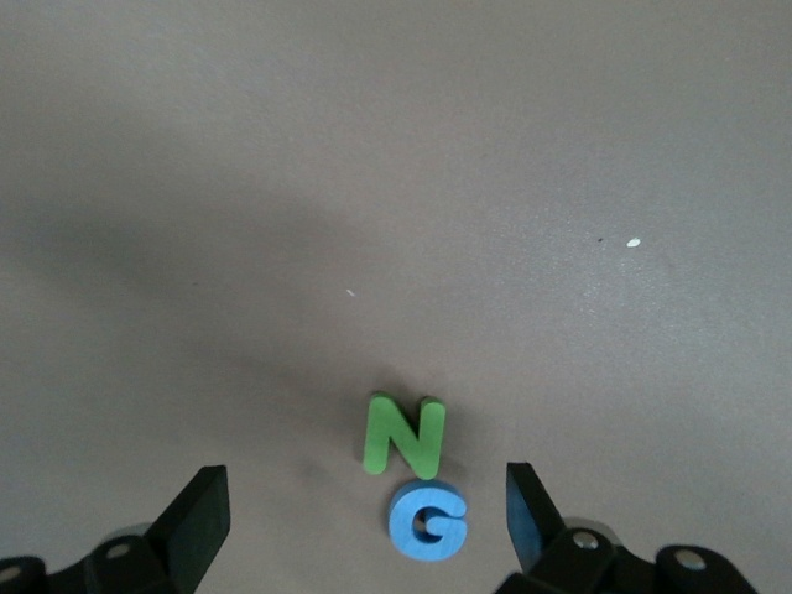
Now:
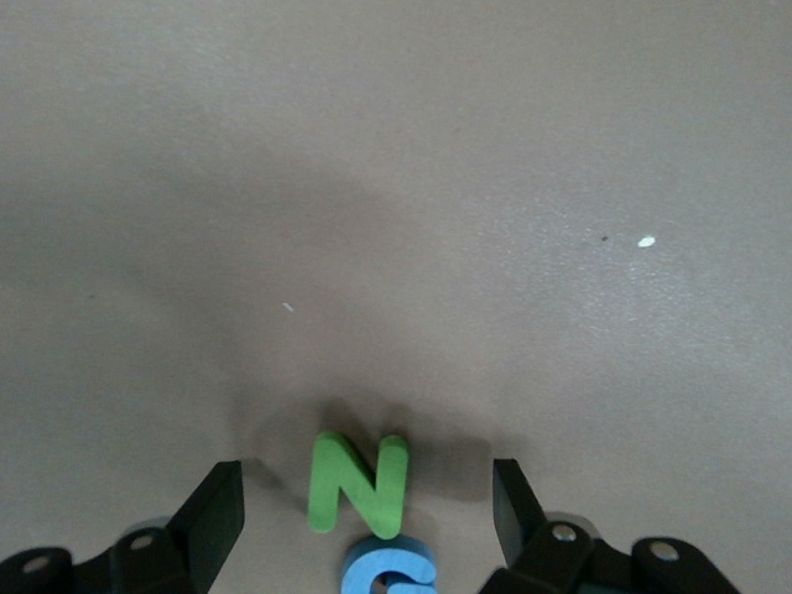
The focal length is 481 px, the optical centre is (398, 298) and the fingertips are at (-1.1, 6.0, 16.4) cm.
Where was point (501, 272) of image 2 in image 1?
[519, 266]
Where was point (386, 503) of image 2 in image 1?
[427, 450]
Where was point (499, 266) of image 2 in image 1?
[517, 261]
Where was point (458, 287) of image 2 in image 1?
[484, 278]
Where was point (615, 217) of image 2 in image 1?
[608, 223]
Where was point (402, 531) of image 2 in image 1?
[439, 473]
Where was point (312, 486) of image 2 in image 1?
[368, 435]
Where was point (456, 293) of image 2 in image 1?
[482, 283]
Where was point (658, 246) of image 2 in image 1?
[643, 246]
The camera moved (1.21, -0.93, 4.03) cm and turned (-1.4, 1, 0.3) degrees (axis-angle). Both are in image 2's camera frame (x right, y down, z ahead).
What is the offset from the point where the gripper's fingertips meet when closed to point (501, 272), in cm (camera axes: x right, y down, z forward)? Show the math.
In image 1: (519, 266)
Lens distortion: small
With the camera's turn undone = (519, 266) rotated by (1.4, -1, -0.3) degrees = (510, 254)
Shift in y = 254 - 272 = -18 px
Pixels from centre = 254 - 298 = -44 px
Depth = (focal length · move down - pixels from centre · move ahead) / shift = (481 · (-0.93) - (-44) · 4.03) / (-18) = (-447.33 - (-177.32)) / (-18) = -270.01 / (-18) = 15.0 cm
Right of the camera = (x - centre x) · depth / focal length = (501 - 398) · 15.0 / 481 = 3.2 cm
Down from the camera = (y - centre y) · depth / focal length = (272 - 298) · 15.0 / 481 = -0.8 cm
Offset = (right, down, depth) - fingertips = (3.2, -0.8, 15.0) - (-1.1, 6.0, 16.4) = (4.3, -6.8, -1.4) cm
Between the fingers? no
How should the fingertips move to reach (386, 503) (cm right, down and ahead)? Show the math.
In image 1: (427, 450)
Lens distortion: small
With the camera's turn undone = (427, 450) rotated by (1.4, -1, -0.3) degrees = (419, 437)
Shift in y = 437 - 503 = -66 px
Pixels from centre = 437 - 298 = 139 px
Depth = (focal length · move down - pixels from centre · move ahead) / shift = (481 · (-0.93) - 139 · 4.03) / (-66) = (-447.33 - 560.17) / (-66) = -1007.5 / (-66) = 15.3 cm
Right of the camera = (x - centre x) · depth / focal length = (386 - 398) · 15.3 / 481 = -0.4 cm
Down from the camera = (y - centre y) · depth / focal length = (503 - 298) · 15.3 / 481 = 6.5 cm
Offset = (right, down, depth) - fingertips = (-0.4, 6.5, 15.3) - (-1.1, 6.0, 16.4) = (0.7, 0.5, -1.1) cm
Between the fingers? yes
